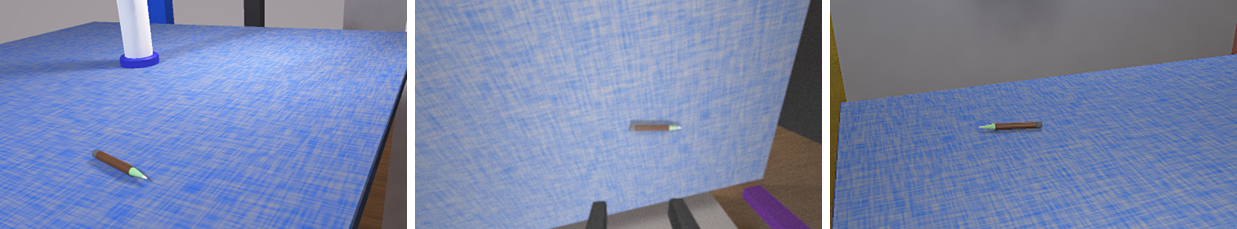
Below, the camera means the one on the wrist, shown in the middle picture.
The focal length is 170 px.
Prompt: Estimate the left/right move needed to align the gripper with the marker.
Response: 0.055 m to the right.

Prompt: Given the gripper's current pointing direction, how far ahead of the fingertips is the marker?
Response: ~0.224 m.

